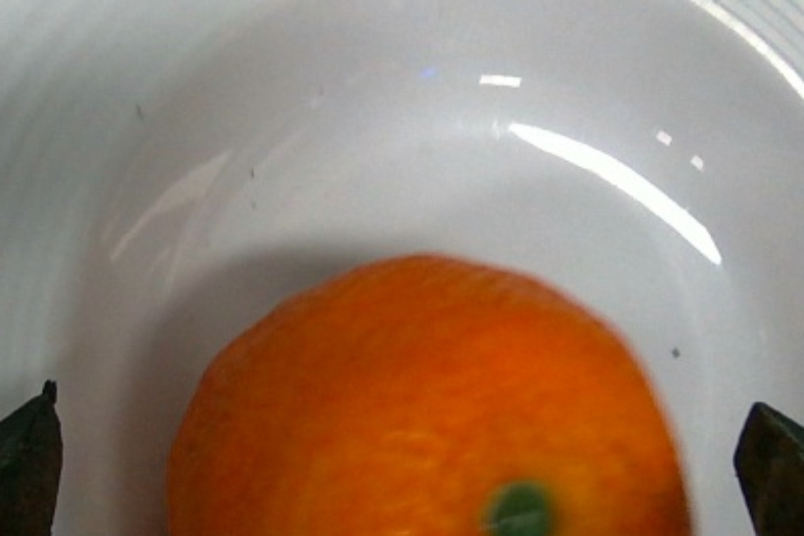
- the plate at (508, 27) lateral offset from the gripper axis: 1.1in to the right.
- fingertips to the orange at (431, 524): 0.7in.
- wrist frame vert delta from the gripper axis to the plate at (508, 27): 1.2in up.
